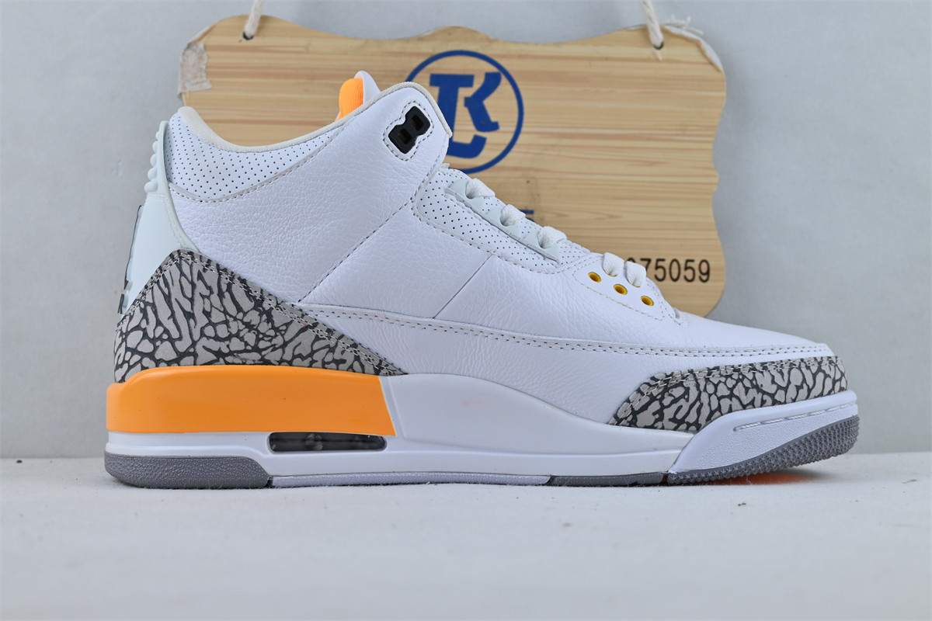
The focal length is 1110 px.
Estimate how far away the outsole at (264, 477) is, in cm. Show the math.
Endpoints: (103, 468), (856, 441)
True size ≈ 30.3 cm
Apparent size = √((856 - 103)² + (468 - 441)²) = 753 px
Depth = focal length · true size / apparent size = 1110 · 30.3 / 753 = 44.7 cm
